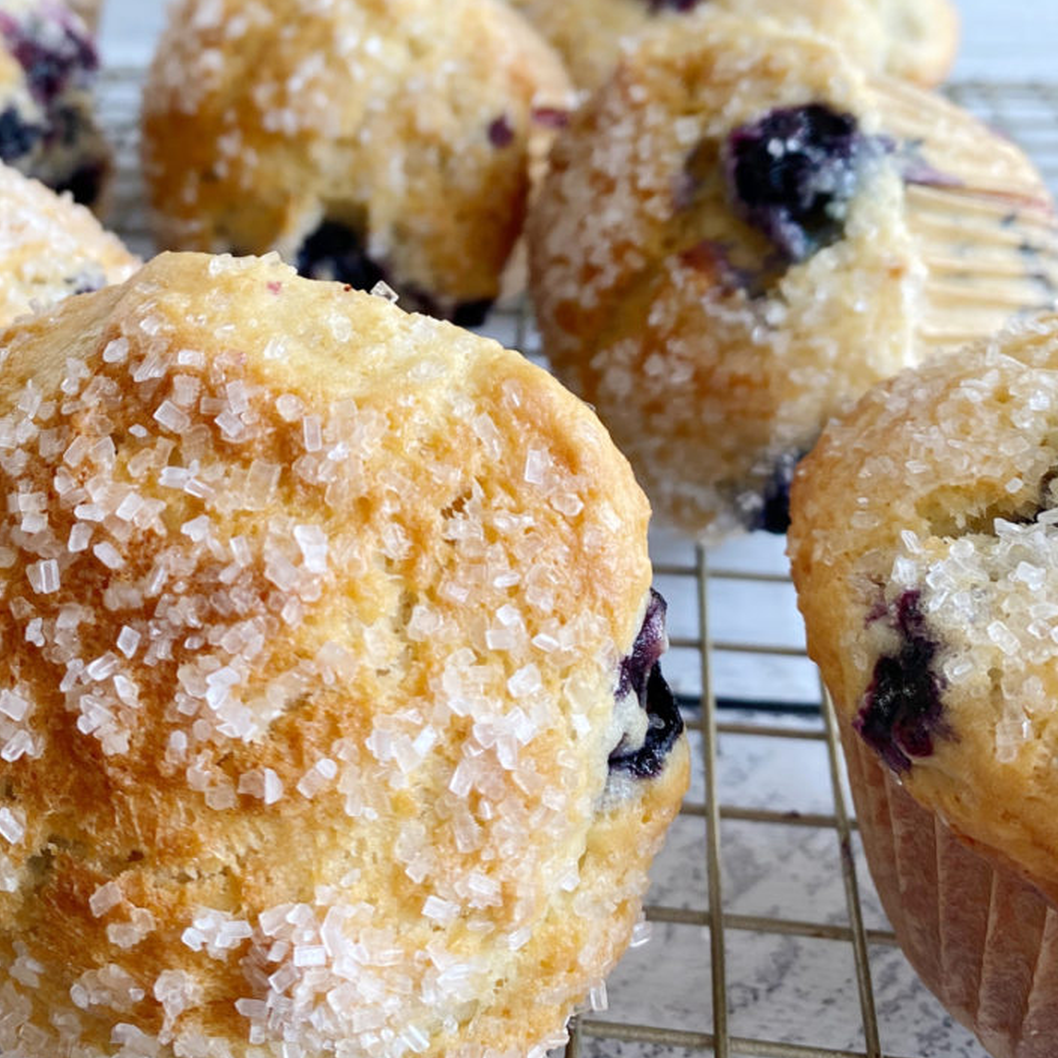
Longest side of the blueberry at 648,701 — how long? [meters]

0.016 meters.

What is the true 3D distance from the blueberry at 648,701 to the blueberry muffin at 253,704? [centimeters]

3.5 centimeters.

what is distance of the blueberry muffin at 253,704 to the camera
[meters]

0.180 meters.

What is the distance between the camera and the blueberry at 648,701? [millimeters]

190 millimeters.

